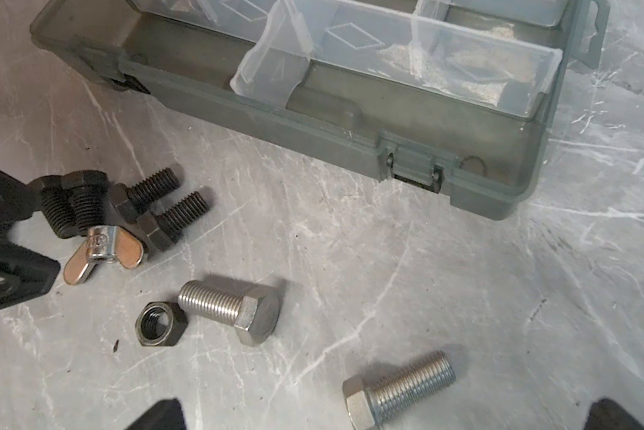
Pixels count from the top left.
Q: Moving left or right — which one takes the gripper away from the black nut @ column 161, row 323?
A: right
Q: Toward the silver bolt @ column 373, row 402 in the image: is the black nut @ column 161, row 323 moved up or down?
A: down
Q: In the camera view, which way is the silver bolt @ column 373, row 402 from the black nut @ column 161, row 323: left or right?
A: right
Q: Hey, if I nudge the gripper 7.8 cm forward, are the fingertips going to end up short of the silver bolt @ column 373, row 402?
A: no
